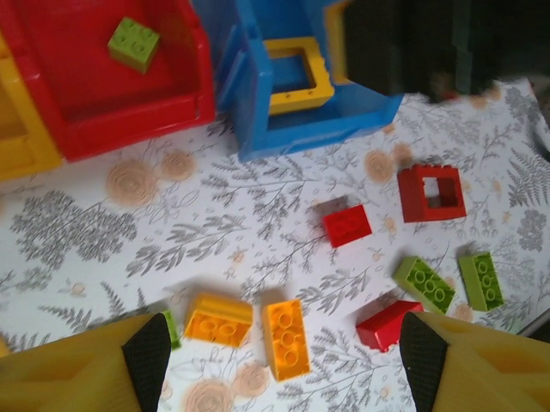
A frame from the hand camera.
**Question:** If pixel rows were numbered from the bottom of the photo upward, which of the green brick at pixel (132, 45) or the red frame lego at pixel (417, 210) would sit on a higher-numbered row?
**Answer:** The green brick

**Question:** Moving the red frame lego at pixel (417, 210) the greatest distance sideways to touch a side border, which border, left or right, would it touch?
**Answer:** Left

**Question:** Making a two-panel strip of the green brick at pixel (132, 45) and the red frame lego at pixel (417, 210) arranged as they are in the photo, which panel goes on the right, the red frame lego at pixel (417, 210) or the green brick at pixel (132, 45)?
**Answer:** The red frame lego

